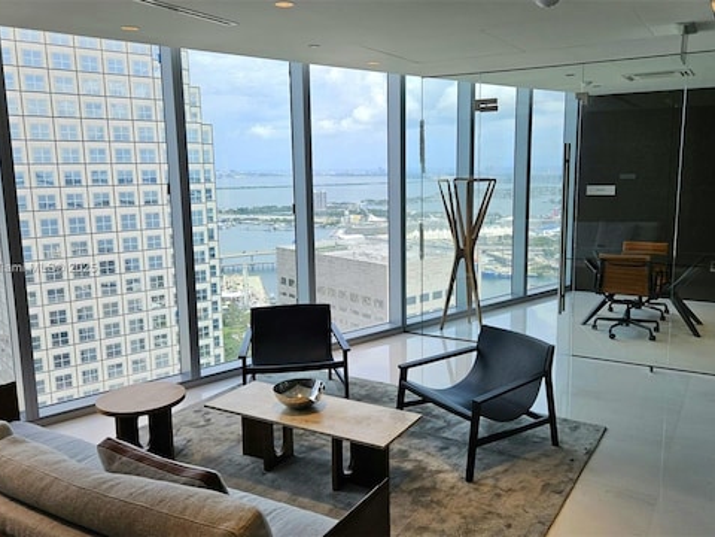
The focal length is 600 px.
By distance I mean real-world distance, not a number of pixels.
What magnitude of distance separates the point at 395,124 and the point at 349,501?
4.25 m

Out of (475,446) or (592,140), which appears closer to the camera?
(475,446)

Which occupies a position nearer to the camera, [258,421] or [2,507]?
[2,507]

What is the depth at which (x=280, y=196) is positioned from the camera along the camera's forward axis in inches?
226

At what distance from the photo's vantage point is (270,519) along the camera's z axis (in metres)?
2.32

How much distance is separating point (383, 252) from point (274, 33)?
10.2 ft

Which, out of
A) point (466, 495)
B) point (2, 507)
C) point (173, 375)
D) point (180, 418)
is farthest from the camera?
point (173, 375)

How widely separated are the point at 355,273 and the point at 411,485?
329 centimetres

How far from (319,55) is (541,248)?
2.96 metres

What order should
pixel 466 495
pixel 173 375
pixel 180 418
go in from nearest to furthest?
1. pixel 466 495
2. pixel 180 418
3. pixel 173 375

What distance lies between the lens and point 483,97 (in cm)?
588

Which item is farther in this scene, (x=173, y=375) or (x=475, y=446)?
(x=173, y=375)

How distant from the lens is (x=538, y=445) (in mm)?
3766

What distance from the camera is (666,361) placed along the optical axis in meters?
5.29

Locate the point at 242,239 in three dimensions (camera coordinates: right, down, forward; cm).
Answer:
(-105, -27, 550)

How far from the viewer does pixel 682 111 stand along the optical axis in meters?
6.04

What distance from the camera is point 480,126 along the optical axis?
594 cm

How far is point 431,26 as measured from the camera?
3.76m

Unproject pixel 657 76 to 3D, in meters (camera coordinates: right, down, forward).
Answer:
(2.81, -1.79, 5.46)

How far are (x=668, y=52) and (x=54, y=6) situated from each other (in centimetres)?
441

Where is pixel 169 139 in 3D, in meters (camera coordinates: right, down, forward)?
(-1.51, -1.03, 4.85)

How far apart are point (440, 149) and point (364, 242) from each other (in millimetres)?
1260

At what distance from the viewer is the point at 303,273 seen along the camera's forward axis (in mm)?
5974
